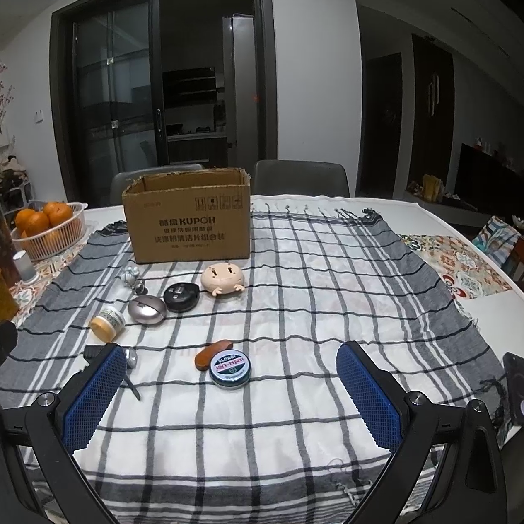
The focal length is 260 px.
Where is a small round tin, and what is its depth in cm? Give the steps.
Location: (230, 369)
Edges: (209, 369), (251, 369)
Apparent size = 251 - 209 = 42 px
Actual size ≈ 4.8 cm
Distance from the camera = focal length × actual size / apparent size = 260 × 4.8 / 42 = 29.7 cm
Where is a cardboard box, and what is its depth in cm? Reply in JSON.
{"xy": [181, 216], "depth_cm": 44.5}
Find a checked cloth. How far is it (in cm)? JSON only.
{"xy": [283, 448], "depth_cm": 20.7}
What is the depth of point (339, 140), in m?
1.433
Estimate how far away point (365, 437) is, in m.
0.202
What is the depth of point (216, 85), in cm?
286.5
